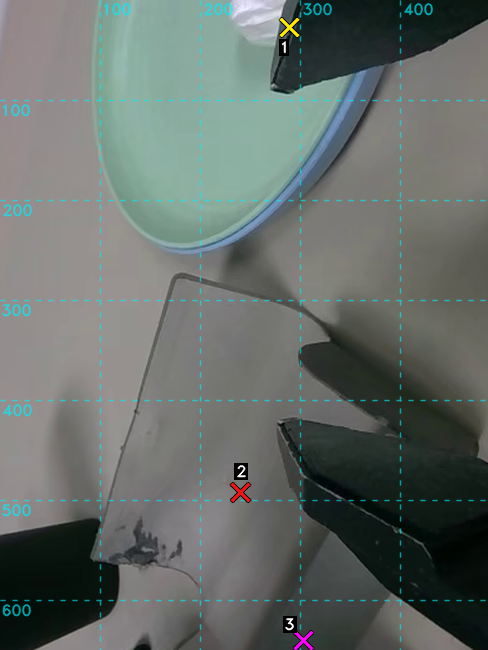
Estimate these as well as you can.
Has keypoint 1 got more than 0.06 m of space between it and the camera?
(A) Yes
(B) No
A
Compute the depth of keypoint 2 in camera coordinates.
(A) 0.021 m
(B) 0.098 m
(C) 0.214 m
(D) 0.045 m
C
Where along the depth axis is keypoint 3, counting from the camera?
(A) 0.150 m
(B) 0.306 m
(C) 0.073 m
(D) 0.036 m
A
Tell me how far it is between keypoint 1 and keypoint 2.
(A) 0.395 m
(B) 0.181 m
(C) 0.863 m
B
